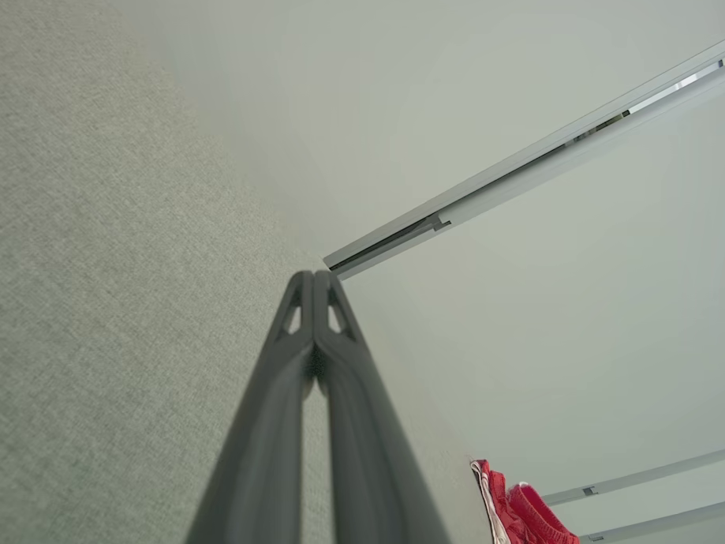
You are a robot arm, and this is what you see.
The 3D distance between point column 583, row 50 and point column 348, row 116 comes to 38.2 centimeters.
The 3D distance between point column 423, row 422 and point column 9, row 452 comes to 43.0 centimeters.
The 3D distance between point column 6, row 272 and point column 534, row 275 comes to 87.2 centimeters.
The image puts point column 534, row 275 at a depth of 85.2 centimeters.
